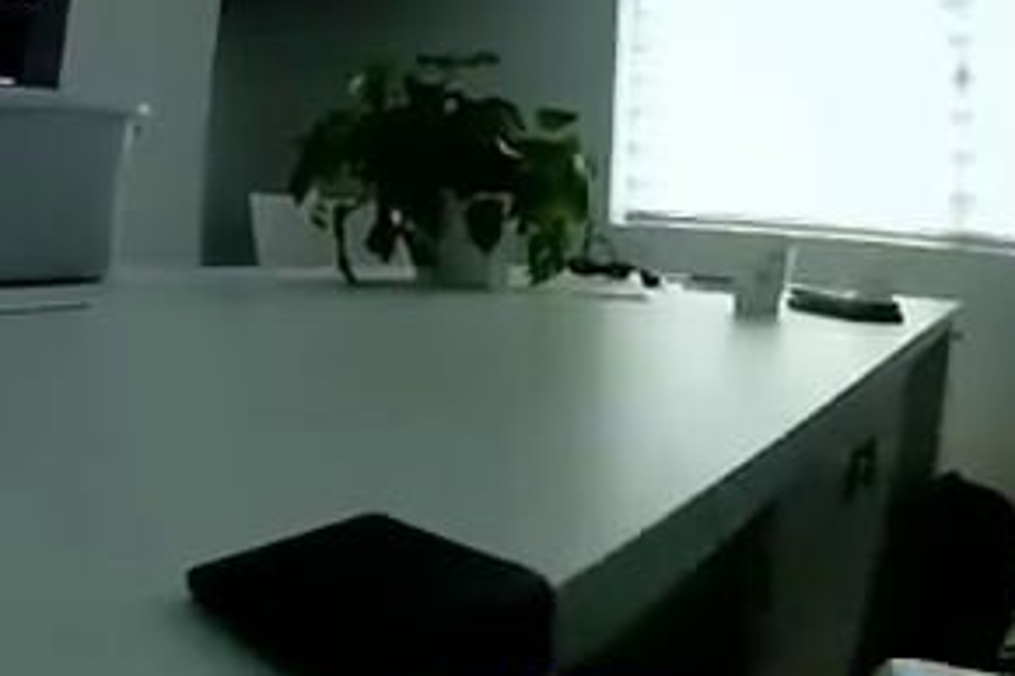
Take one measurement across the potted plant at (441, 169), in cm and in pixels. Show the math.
Real size: about 40.6 cm
Opposite edges: (295, 169), (589, 169)
Size in pixels = 589 - 295 = 294 px
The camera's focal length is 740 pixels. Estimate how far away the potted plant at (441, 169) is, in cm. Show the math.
Distance = focal length * real size / size in pixels = 740 * 40.6 / 294 = 102.2 cm
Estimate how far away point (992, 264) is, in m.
1.872
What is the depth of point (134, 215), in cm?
311.2
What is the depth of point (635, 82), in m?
2.739
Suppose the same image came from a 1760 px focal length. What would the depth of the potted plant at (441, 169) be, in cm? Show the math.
Distance = focal length * real size / size in pixels = 1760 * 40.6 / 294 = 243.0 cm
